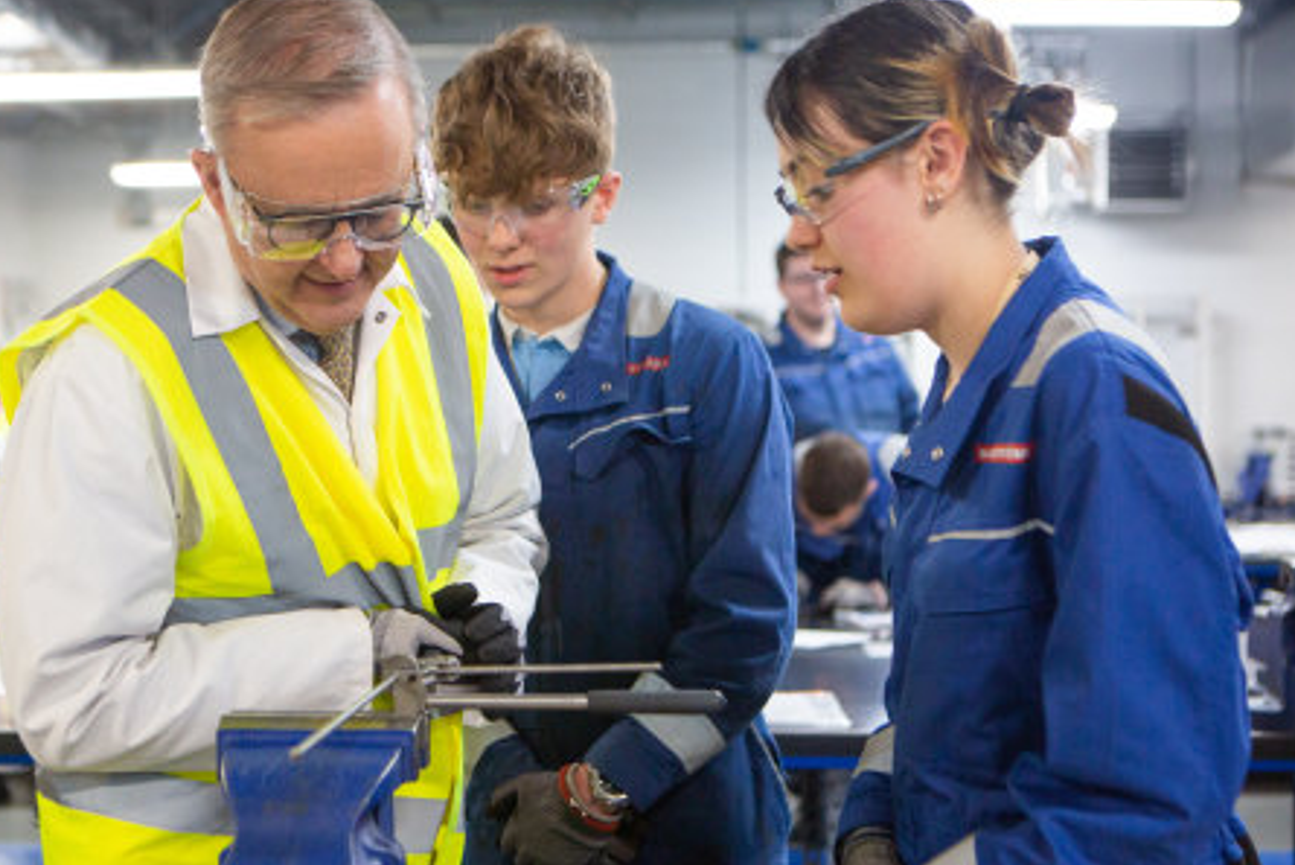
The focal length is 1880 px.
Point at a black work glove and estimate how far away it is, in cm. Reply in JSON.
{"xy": [554, 834], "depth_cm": 159.6}
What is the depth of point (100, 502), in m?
1.230
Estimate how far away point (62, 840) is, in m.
1.302
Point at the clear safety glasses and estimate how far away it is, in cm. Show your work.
Position in the image: (315, 225)
Endpoints: (228, 216), (414, 222)
Size in the image = sqrt((414 - 228)**2 + (222 - 216)**2) = 186 px
Actual size ~ 12.9 cm
Depth = focal length * actual size / size in the image = 1880 * 12.9 / 186 = 130.4 cm
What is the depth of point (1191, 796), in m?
1.113
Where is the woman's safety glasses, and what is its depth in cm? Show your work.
Position in the image: (836, 173)
Endpoints: (784, 211), (932, 123)
Size in the image = sqrt((932 - 784)**2 + (211 - 123)**2) = 172 px
Actual size ~ 12.2 cm
Depth = focal length * actual size / size in the image = 1880 * 12.2 / 172 = 133.3 cm
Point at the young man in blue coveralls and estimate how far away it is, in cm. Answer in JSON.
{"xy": [627, 578], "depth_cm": 169.1}
